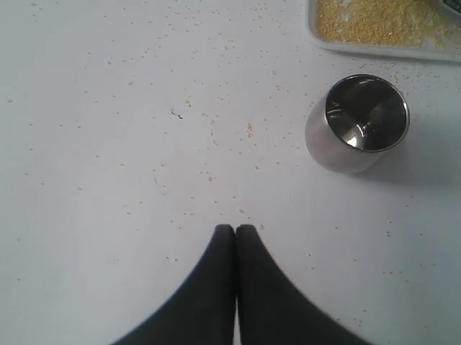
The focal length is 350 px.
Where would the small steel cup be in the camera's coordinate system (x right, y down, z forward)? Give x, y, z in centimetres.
(12.2, -3.3, 33.6)
